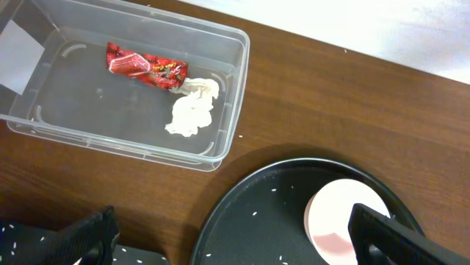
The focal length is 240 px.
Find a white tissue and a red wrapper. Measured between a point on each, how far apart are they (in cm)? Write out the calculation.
White tissue: pixel (193, 107), depth ≈ 36.3 cm
Red wrapper: pixel (160, 72), depth ≈ 38.1 cm
Difference across the image ≈ 8.0 cm
Depth difference = 38.1 - 36.3 = 1.8 cm
Distance = √(difference across the image² + depth difference²) = √(8.0² + 1.8²) = 8.2 cm
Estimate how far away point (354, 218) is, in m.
0.09
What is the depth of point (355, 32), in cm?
43.3
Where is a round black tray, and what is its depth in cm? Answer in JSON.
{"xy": [252, 232], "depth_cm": 34.9}
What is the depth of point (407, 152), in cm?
42.5
